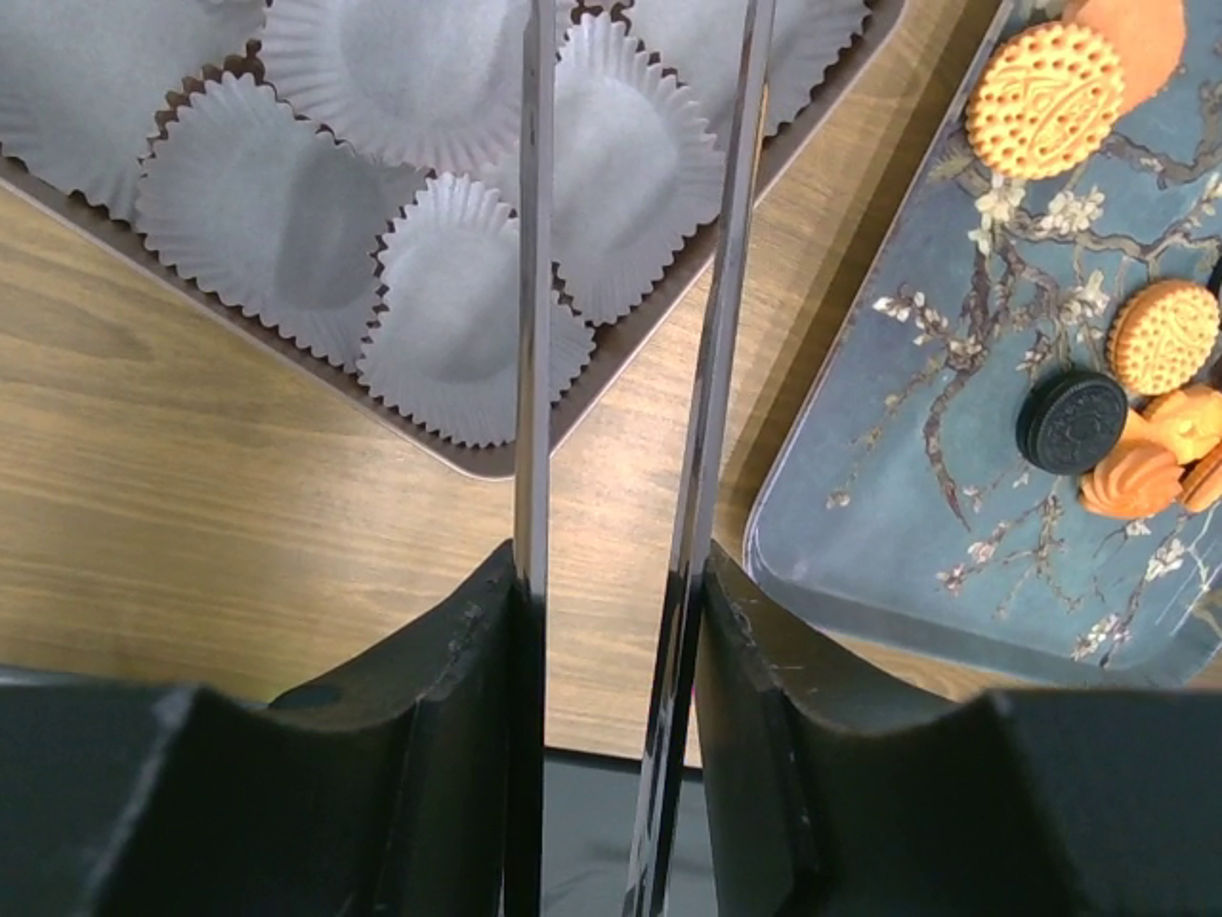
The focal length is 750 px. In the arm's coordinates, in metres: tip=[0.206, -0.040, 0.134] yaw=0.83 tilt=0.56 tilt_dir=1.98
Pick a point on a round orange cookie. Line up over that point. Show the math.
Round orange cookie: pixel (1051, 90)
Going straight down, the gripper lands at: (549, 441)
Offset right in the picture ≈ 0.178 m
Offset up in the picture ≈ 0.096 m
Picture right, in the arm's axes = (cos(yaw), sin(yaw)) = (cos(0.83), sin(0.83)) = (0.675, 0.738)
Picture up, in the arm's axes = (-sin(yaw), cos(yaw)) = (-0.738, 0.675)
Move = offset right · picture right + offset up · picture up = 0.178 · (0.675, 0.738) + 0.096 · (-0.738, 0.675) = (0.049, 0.196) m
Target = tip + move = (0.206, -0.040) + (0.049, 0.196) = (0.255, 0.156) m
Length of the move = √(0.049² + 0.196²) = 0.202 m
Already lined up (within 0.02 m)? 0.202 ≥ 0.02, so no
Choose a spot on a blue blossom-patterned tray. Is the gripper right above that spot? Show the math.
Blue blossom-patterned tray: pixel (905, 530)
Going straight down, the gripper lands at: (549, 441)
Offset right in the picture ≈ 0.165 m
Offset up in the picture ≈ -0.077 m
Picture right, in the arm's axes = (cos(yaw), sin(yaw)) = (cos(0.83), sin(0.83)) = (0.675, 0.738)
Picture up, in the arm's axes = (-sin(yaw), cos(yaw)) = (-0.738, 0.675)
Move = offset right · picture right + offset up · picture up = 0.165 · (0.675, 0.738) + (-0.077) · (-0.738, 0.675) = (0.168, 0.070) m
Target = tip + move = (0.206, -0.040) + (0.168, 0.070) = (0.374, 0.030) m
Length of the move = √(0.168² + 0.070²) = 0.182 m
Lined up (within 0.02 m)? 0.182 ≥ 0.02, so no
